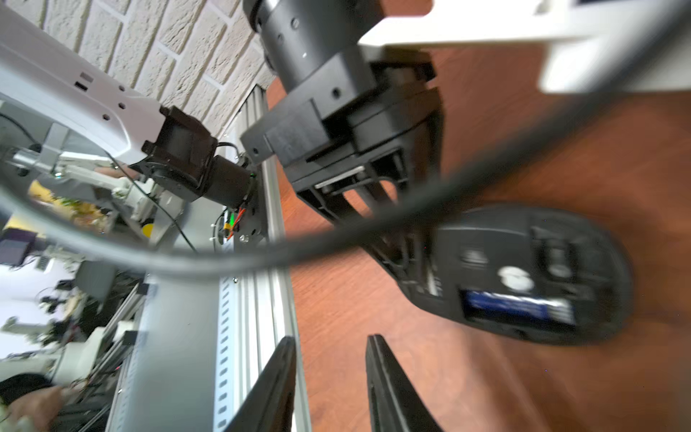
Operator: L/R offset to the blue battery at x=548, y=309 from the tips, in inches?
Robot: That's 3in right.
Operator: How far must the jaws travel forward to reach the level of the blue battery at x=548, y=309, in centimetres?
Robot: Estimated 1cm.
